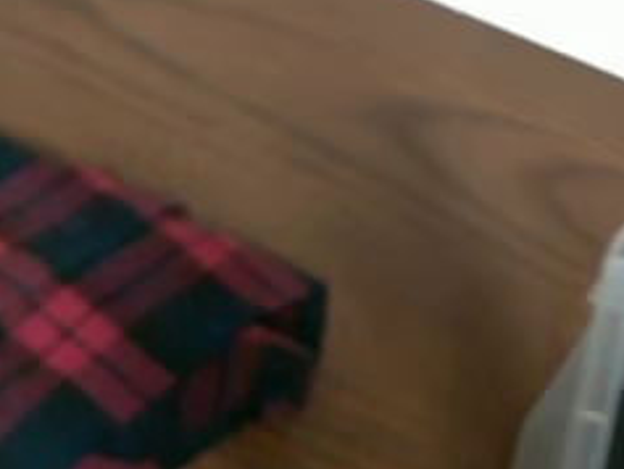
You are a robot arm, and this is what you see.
Q1. How far back from the lens is the spot at pixel <538, 446>?
(A) 36.0 centimeters
(B) 53.5 centimeters
(C) 24.2 centimeters
A1. (A) 36.0 centimeters

Q2. Need the camera-distance difference: the spot at pixel <467, 243> minus the spot at pixel <114, 338>.
(A) 10.3 centimeters
(B) 7.1 centimeters
A2. (A) 10.3 centimeters

Q3. How far back from the lens is the spot at pixel <454, 172>?
(A) 45.4 centimeters
(B) 14.6 centimeters
(C) 8.3 centimeters
(D) 25.8 centimeters
A3. (A) 45.4 centimeters

Q4. Which of these is closer to the viewer: the spot at pixel <90, 135> or the spot at pixel <296, 417>?
(A) the spot at pixel <90, 135>
(B) the spot at pixel <296, 417>
A4. (B) the spot at pixel <296, 417>

Q5. From this vantage point, how far off is the spot at pixel <564, 306>?
(A) 81.1 centimeters
(B) 42.0 centimeters
A5. (B) 42.0 centimeters

